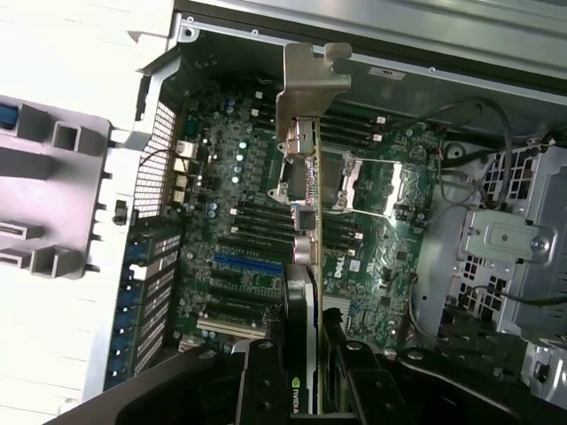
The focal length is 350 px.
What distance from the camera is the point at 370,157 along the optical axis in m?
0.413

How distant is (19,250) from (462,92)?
1.708ft

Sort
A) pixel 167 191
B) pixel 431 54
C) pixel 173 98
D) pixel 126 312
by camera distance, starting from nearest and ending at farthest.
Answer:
pixel 431 54
pixel 126 312
pixel 173 98
pixel 167 191

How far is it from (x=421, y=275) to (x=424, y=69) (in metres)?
0.262

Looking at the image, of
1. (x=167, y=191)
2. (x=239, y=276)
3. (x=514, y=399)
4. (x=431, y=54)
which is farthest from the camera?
(x=239, y=276)

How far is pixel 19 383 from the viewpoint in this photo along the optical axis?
0.449 m

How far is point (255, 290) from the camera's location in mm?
423

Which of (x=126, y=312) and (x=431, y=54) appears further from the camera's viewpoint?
(x=126, y=312)

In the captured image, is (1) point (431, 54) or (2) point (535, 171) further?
(2) point (535, 171)

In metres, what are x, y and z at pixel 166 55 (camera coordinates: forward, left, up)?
(0.268, 0.090, 0.125)

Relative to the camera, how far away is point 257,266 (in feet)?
1.376

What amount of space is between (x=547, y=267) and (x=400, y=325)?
16.7 centimetres

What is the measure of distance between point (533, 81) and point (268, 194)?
270 mm

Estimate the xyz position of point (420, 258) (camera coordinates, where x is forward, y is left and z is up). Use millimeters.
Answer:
(432, -171, -51)

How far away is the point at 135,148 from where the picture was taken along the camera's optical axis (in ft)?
0.878

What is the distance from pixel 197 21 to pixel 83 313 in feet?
1.244

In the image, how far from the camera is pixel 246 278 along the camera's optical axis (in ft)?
1.385

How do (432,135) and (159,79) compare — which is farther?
(432,135)

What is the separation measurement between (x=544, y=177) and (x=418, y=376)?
13.36 inches

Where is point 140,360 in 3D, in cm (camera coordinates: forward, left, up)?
(34.3, 14.1, -14.3)

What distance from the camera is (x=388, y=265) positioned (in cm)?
42.2

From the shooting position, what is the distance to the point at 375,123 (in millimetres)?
402

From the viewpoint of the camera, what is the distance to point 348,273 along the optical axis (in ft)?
1.386
